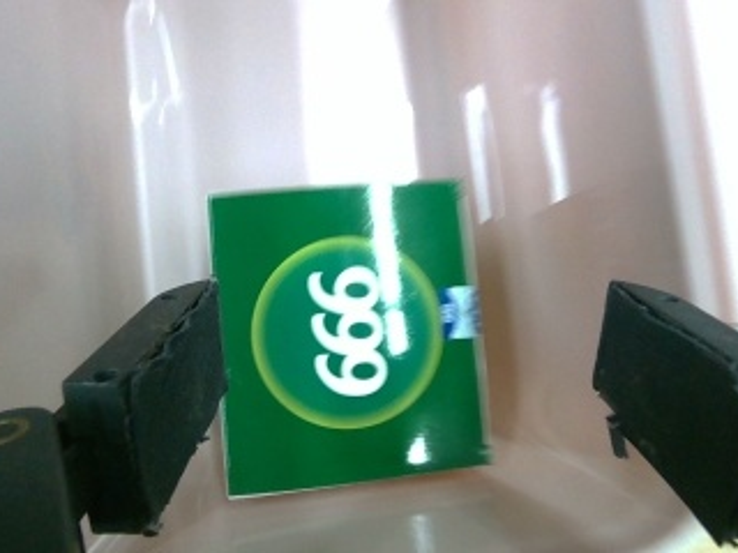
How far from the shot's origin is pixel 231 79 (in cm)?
22.6

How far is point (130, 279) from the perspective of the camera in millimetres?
213

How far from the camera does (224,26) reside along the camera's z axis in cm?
22.7

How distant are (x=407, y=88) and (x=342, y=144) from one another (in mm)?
41

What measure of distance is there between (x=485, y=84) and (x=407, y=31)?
0.04 metres

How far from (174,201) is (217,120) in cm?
4.1

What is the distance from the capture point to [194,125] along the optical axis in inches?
8.75

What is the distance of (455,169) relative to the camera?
9.29 inches

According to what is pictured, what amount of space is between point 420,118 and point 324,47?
0.06m

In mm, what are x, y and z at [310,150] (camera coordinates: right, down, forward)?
(-27, -57, 229)

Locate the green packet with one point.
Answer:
[351, 335]

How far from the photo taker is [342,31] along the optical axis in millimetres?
236

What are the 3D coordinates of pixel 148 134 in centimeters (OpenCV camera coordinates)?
(-9.7, -6.2, 21.9)

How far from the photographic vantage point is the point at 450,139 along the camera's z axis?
0.24m

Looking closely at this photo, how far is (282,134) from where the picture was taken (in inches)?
8.97
